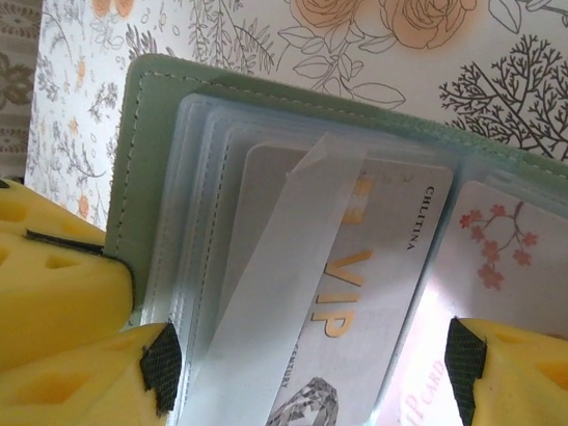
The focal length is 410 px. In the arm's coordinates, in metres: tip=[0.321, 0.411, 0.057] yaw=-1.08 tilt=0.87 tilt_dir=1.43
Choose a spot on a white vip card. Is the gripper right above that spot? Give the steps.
White vip card: pixel (355, 355)
Spot straight below the gripper: (377, 314)
Gap right in the picture ≈ -0.007 m
Gap up in the picture ≈ -0.013 m
Picture right, in the arm's axes = (cos(yaw), sin(yaw)) = (cos(-1.08), sin(-1.08)) = (0.471, -0.882)
Picture up, in the arm's axes = (-sin(yaw), cos(yaw)) = (0.882, 0.471)
Move = gap right · picture right + gap up · picture up = -0.007 · (0.471, -0.882) + (-0.013) · (0.882, 0.471) = (-0.015, 0.000) m
Target = tip + move = (0.321, 0.411) + (-0.015, 0.000) = (0.306, 0.411) m
Length of the move = √((-0.015)² + 0.000²) = 0.015 m
Lined up (within 0.02 m)? 0.015 < 0.02, so yes
